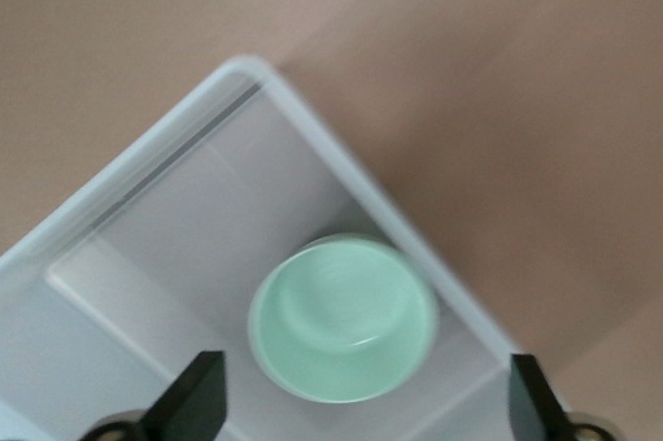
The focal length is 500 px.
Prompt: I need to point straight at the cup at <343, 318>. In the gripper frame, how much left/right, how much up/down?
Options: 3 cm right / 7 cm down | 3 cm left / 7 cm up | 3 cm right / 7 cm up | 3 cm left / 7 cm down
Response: 3 cm left / 7 cm down

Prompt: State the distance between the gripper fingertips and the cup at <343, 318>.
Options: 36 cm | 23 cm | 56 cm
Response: 23 cm

